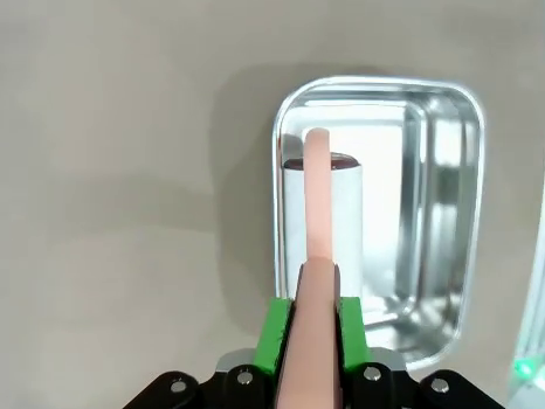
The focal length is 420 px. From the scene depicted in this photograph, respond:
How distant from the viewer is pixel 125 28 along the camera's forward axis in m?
0.231

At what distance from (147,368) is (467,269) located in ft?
0.763

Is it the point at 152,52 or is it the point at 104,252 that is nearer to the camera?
the point at 152,52

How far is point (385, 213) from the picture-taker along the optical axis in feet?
0.948

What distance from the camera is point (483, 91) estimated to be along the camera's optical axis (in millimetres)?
281

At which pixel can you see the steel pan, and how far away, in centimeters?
[450, 216], 26.3 centimeters

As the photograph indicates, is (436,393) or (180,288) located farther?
(180,288)

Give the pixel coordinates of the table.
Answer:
(87, 157)

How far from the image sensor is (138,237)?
0.865 ft

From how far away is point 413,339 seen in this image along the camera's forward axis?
0.281 m

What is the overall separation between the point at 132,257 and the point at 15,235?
0.083m

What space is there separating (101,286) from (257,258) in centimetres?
10.8

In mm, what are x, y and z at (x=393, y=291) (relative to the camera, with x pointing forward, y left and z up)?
(306, -90, -66)

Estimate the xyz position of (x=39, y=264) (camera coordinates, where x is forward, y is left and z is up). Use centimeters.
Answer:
(25.5, 15.8, -3.9)

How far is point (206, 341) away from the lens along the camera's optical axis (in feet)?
0.950

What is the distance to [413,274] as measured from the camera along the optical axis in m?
0.300

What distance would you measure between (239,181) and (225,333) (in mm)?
109

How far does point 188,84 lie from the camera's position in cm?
24.7

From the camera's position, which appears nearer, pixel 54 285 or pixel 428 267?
pixel 54 285
